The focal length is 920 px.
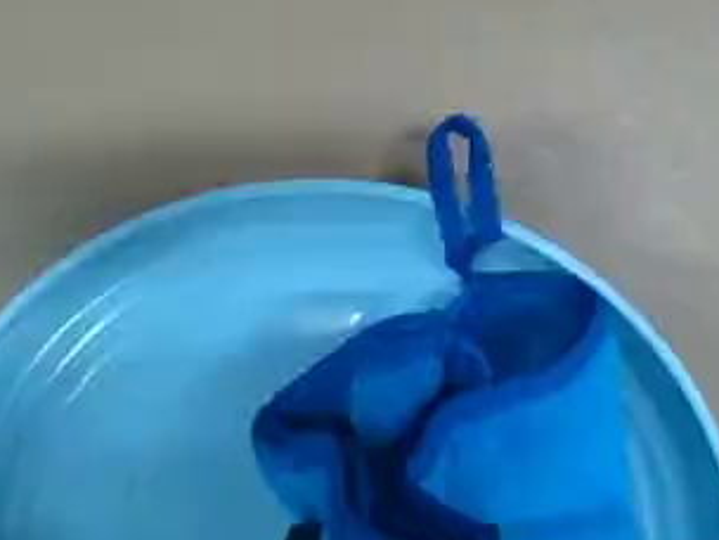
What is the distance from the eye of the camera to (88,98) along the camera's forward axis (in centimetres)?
22.6

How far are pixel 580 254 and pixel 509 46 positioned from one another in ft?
0.175

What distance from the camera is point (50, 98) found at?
0.743 feet

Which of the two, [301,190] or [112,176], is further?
[112,176]

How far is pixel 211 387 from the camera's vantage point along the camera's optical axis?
8.82 inches

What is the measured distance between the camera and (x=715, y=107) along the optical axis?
0.217 meters

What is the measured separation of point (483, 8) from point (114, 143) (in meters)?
0.094

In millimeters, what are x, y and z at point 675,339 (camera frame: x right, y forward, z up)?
(79, 222, -17)

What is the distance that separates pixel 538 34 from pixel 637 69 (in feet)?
0.084

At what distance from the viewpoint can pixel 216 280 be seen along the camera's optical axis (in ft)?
0.710

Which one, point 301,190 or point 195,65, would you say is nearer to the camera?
point 301,190

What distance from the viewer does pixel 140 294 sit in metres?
0.215

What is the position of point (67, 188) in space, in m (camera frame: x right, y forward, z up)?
(-0.070, 0.228, 0.020)

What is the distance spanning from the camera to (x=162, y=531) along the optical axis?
228 mm

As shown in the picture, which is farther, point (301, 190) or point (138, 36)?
point (138, 36)

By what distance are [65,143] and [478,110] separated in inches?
3.92

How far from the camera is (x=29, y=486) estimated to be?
0.225m

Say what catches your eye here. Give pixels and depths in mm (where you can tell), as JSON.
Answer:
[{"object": "light blue plastic plate", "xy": [93, 467], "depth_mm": 227}, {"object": "blue cloth", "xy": [457, 422]}]
